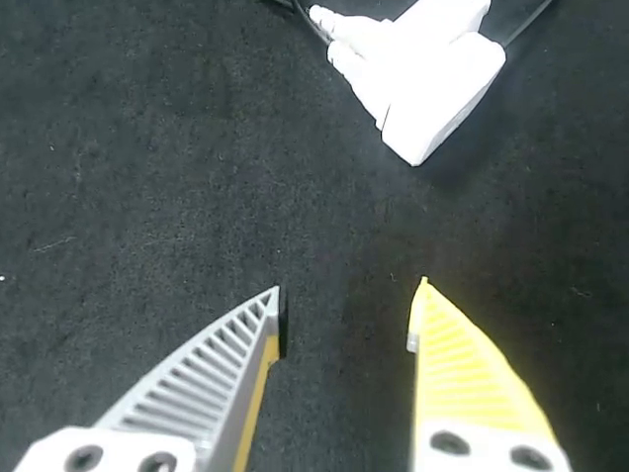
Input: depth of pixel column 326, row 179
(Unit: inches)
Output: 7.4 inches
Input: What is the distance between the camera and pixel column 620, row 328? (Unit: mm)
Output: 170 millimeters
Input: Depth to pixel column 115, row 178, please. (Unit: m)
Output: 0.193 meters
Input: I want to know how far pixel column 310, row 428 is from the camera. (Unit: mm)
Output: 165 millimeters
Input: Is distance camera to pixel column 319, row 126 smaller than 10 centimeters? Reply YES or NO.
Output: NO
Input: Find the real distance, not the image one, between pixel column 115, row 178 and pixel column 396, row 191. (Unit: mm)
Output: 120 millimeters
